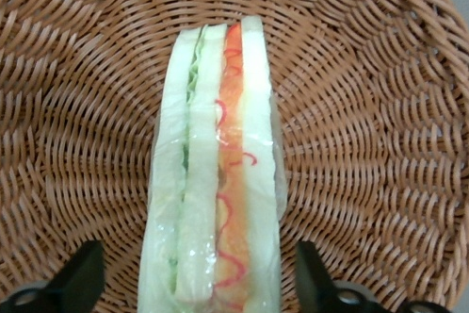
> The gripper needs to line up with the sandwich @ 214,205; what side-to-side move does that take? (in meters) Just the number. Use signs: + is right.
0.007
